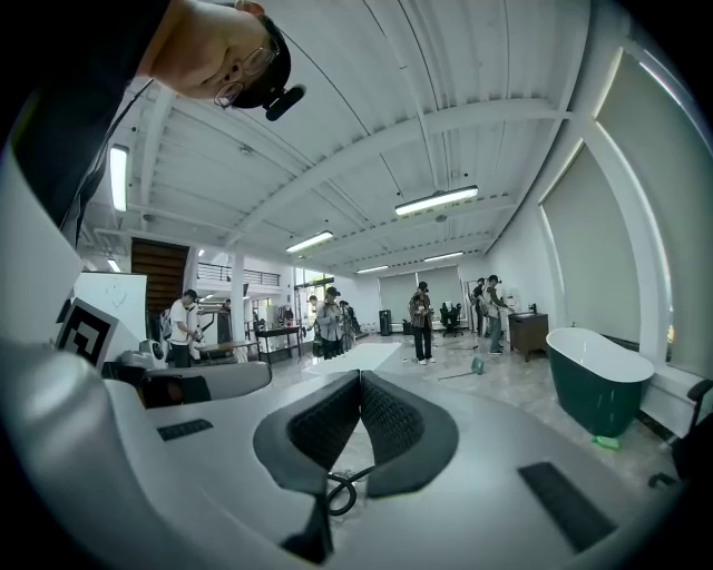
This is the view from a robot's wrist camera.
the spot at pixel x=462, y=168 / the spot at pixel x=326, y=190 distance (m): 1.96
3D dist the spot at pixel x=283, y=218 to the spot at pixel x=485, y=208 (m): 3.71
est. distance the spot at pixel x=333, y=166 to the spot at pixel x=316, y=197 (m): 0.84
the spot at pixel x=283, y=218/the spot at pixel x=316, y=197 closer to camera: spot at pixel x=316, y=197
